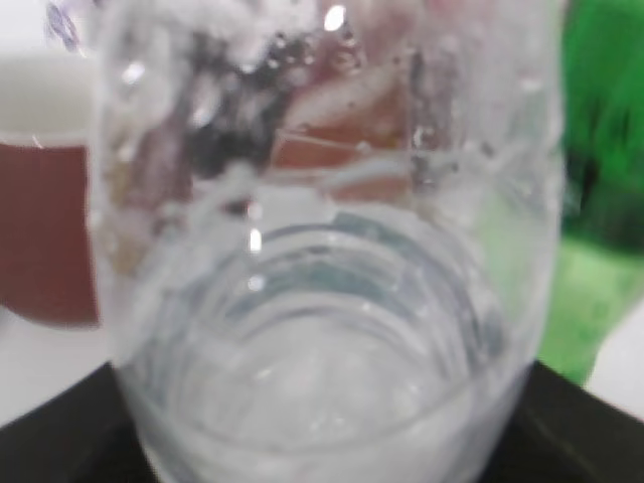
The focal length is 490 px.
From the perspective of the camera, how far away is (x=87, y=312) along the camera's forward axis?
0.175 meters

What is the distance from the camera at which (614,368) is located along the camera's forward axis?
0.189m

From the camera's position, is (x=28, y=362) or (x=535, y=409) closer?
(x=535, y=409)

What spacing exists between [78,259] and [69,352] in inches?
1.32

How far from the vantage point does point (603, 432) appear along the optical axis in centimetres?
6.5

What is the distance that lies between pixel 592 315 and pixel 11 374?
0.602ft

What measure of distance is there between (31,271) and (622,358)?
0.216m

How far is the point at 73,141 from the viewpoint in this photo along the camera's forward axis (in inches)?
5.86

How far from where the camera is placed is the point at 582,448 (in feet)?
0.203

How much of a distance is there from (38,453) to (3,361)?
0.413 feet

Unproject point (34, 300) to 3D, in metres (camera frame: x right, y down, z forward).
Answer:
(-0.097, 0.026, 0.168)

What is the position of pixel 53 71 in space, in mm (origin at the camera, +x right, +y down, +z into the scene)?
(-106, -59, 195)

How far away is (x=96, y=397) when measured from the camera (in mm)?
74

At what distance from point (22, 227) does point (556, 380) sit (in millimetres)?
151

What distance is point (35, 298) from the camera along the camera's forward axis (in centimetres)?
16.7

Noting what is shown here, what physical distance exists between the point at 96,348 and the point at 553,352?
15.4 centimetres

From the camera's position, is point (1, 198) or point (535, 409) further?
point (1, 198)

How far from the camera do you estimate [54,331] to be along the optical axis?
0.176 metres

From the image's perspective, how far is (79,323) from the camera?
177 millimetres

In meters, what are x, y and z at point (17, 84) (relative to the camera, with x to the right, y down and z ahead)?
(-0.115, -0.052, 0.187)
